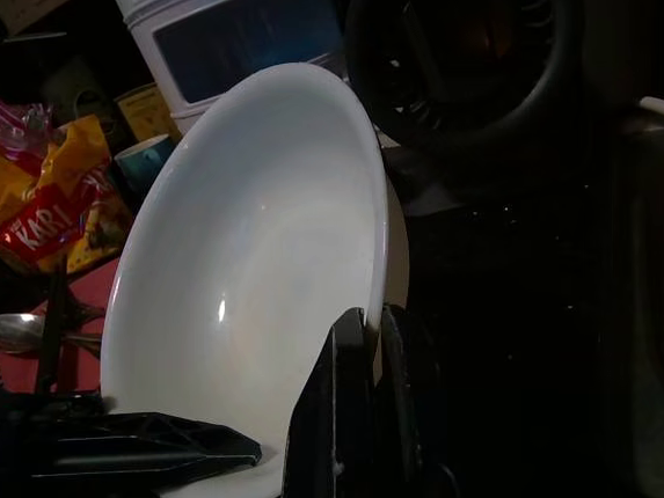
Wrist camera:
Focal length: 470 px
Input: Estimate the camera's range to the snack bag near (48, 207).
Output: That's 48.9 centimetres.
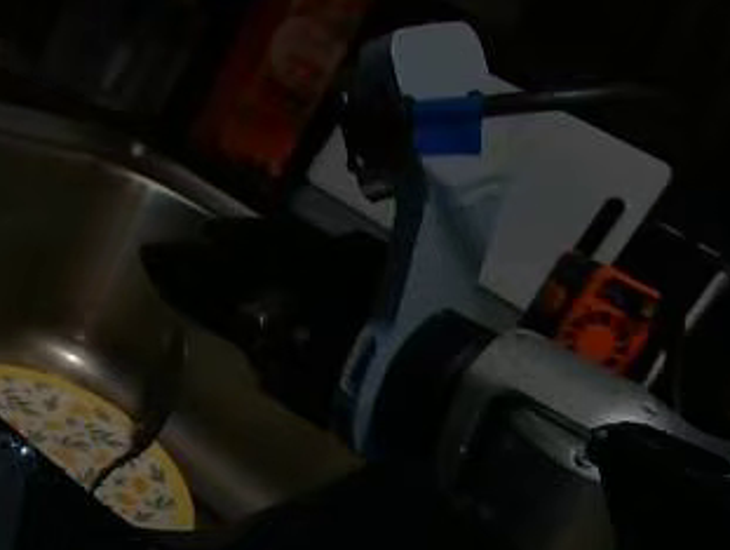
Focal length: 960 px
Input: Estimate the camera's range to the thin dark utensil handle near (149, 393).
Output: That's 76.9 centimetres.
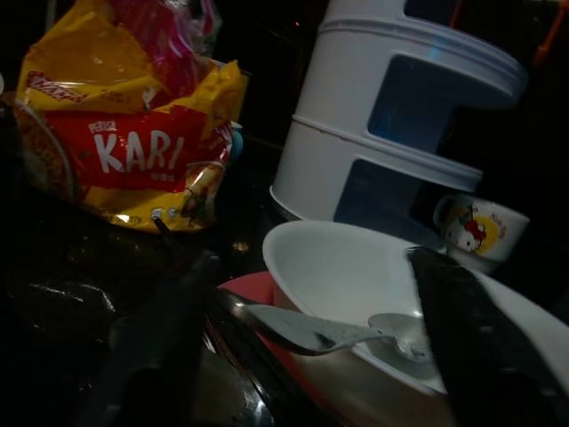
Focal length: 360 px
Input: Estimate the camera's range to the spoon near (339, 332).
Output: That's 10.3 centimetres.
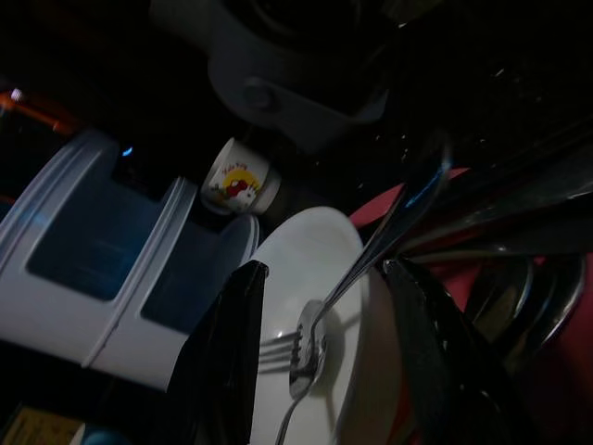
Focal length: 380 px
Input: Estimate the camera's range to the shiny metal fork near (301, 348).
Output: That's 19.0 centimetres.
